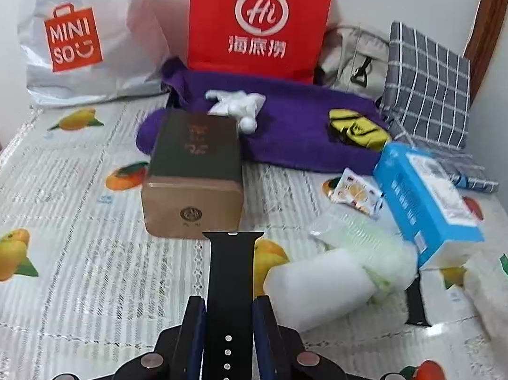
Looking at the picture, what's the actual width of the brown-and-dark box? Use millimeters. 77 mm
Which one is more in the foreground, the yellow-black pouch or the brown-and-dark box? the brown-and-dark box
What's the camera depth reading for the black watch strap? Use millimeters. 119 mm
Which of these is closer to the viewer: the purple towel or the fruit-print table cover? the fruit-print table cover
